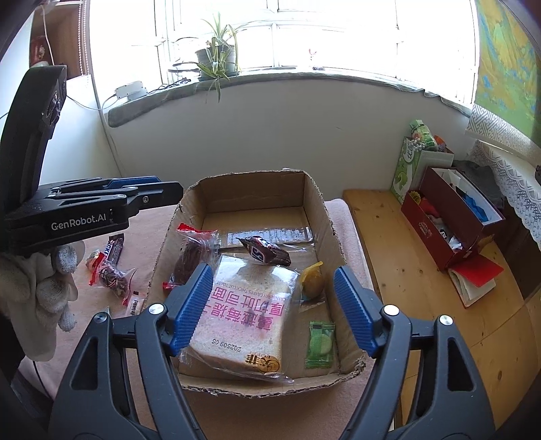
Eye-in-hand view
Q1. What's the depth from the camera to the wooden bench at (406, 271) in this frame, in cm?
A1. 48.5 centimetres, roughly.

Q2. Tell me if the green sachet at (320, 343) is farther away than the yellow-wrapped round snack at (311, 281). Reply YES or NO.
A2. NO

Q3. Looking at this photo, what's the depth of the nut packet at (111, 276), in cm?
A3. It's roughly 20.6 centimetres from the lens.

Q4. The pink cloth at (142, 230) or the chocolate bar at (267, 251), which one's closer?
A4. The chocolate bar is the nearer one.

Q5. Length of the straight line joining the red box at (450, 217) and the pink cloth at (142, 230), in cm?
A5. They're about 79.3 centimetres apart.

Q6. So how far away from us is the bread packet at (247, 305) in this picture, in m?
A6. Approximately 0.164 metres.

